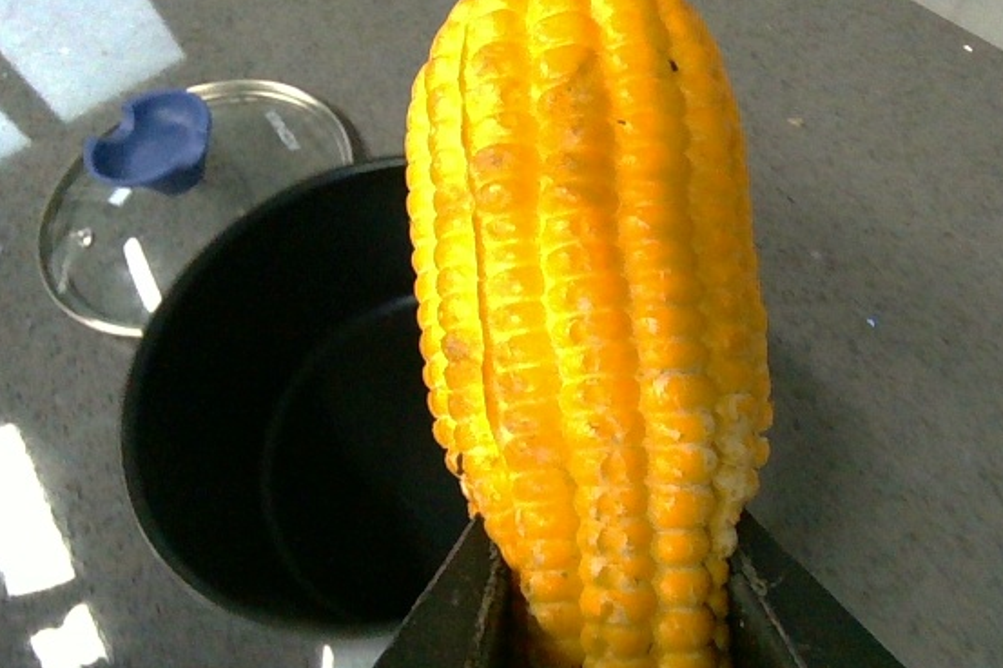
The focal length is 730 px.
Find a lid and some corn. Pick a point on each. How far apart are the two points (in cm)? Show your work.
Lid: pixel (191, 158), depth ≈ 32.2 cm
Corn: pixel (594, 316), depth ≈ 8.1 cm
Difference across the image ≈ 18.4 cm
Depth difference = 32.2 - 8.1 = 24.1 cm
Distance = sqrt(difference across the image^2 + depth difference^2) = sqrt(18.4^2 + 24.1^2) = 30.3 cm
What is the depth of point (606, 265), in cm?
8.2
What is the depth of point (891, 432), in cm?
29.1
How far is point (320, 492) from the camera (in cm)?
29.3
